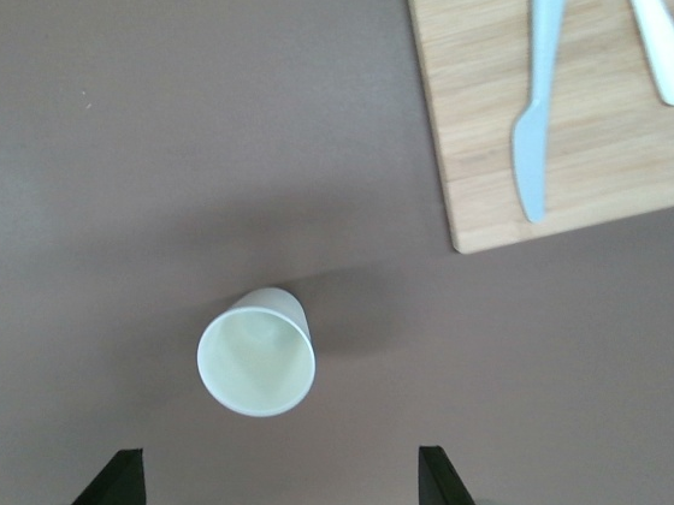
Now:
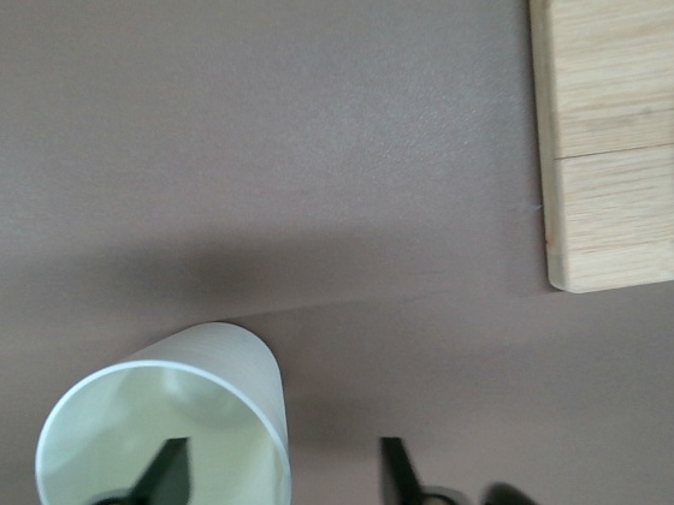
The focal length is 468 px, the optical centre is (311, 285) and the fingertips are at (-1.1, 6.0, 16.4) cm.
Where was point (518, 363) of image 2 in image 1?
[440, 296]
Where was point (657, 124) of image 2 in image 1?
[499, 158]
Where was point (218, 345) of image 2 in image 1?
[273, 298]
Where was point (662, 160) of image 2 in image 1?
[503, 177]
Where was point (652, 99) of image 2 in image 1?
[494, 144]
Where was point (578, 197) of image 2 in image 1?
[460, 201]
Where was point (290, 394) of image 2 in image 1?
[311, 323]
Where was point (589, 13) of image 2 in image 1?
[454, 101]
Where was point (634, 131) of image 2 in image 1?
[487, 163]
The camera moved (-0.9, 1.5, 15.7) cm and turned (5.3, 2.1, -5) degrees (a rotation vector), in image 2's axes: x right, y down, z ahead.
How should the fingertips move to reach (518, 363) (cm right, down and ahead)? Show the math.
Same point in image 1: (440, 296)
Lens distortion: small
With the camera's turn undone = (440, 296) rotated by (-5.3, -2.1, 5) degrees = (419, 350)
Parallax in x = 419 − 518 = -99 px
Pixels from centre = 419 − 311 = 108 px
Depth = (focal length × move right − pixels from centre × move ahead) / parallax = (468 × (-0.9) − 108 × 15.7) / (-99) = (-421.2 − 1695.6) / (-99) = -2116.8 / (-99) = 21.4 cm
Right of the camera = (x − centre x) × depth / focal length = (518 − 311) × 21.4 / 468 = 9.5 cm
Down from the camera = (y − centre y) × depth / focal length = (363 − 285) × 21.4 / 468 = 3.6 cm
From the fingertips = (right, down, depth) − fingertips = (9.5, 3.6, 21.4) − (-1.1, 6.0, 16.4) = (10.6, -2.4, 5.0) cm
Between the fingers? no
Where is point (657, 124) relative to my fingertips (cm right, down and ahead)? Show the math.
Same point in image 1: (499, 158)
Lens distortion: small
With the camera's turn undone = (499, 158) rotated by (-5.3, -2.1, 5) degrees = (484, 220)
Parallax in x = 484 − 657 = -173 px
Pixels from centre = 484 − 311 = 173 px
Depth = (focal length × move right − pixels from centre × move ahead) / parallax = (468 × (-0.9) − 173 × 15.7) / (-173) = (-421.2 − 2716.1) / (-173) = -3137.3 / (-173) = 18.1 cm
Right of the camera ≈ 13.5 cm
Down from the camera ≈ -6.4 cm
From the fingertips = (right, down, depth) − fingertips = (13.5, -6.4, 18.1) − (-1.1, 6.0, 16.4) = (14.6, -12.4, 1.7) cm
Between the fingers? no
